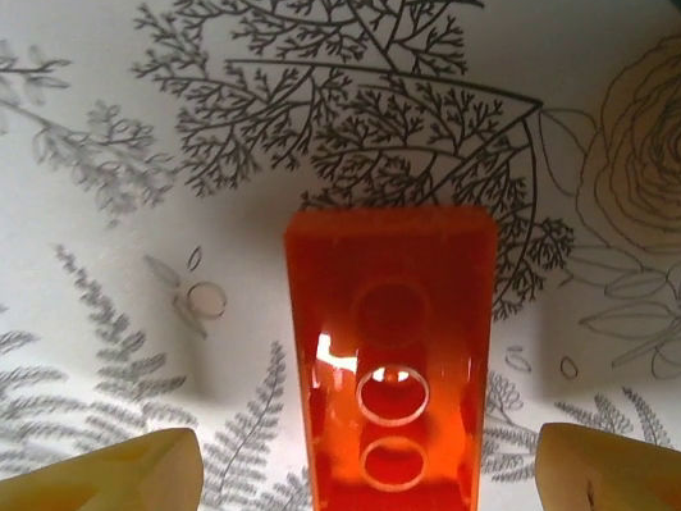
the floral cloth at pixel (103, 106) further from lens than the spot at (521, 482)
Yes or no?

No

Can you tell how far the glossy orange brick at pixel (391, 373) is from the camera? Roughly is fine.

87 mm

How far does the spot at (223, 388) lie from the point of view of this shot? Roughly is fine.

103 mm

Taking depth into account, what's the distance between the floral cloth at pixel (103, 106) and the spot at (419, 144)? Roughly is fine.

52 mm

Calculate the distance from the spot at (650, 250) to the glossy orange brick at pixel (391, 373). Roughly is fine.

52 mm

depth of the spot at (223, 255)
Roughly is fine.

92 mm

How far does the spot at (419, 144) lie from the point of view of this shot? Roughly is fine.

82 mm

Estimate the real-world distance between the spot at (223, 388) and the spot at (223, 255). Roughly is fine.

30 mm

